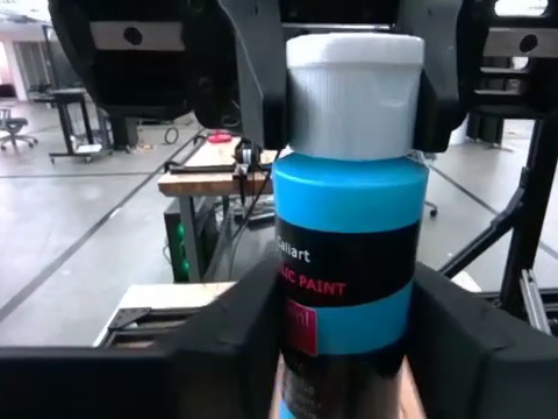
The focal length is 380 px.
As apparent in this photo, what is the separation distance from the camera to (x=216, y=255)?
2.409 m

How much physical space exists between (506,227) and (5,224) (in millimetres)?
4093

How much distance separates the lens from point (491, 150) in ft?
17.594

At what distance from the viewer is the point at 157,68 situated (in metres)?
0.153

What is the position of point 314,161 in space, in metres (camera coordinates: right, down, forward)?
(0.008, -0.010, 0.081)

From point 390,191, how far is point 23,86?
7.224 metres

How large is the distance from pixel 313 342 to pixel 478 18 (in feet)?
0.368

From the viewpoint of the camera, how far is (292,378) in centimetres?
9.4

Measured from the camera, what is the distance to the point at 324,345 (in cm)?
8.5

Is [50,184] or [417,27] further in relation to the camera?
[50,184]

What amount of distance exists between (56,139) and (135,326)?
6.505m

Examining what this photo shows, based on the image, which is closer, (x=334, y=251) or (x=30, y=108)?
(x=334, y=251)

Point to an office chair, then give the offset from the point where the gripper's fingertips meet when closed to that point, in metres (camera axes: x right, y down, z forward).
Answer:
(6, 121), offset (-3.887, -1.270, 5.522)

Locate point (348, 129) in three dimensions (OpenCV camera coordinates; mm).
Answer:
(14, -16, 75)

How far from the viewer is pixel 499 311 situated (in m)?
0.068

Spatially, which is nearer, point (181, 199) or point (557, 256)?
point (181, 199)

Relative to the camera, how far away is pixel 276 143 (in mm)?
78

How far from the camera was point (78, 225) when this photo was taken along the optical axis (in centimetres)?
350.7
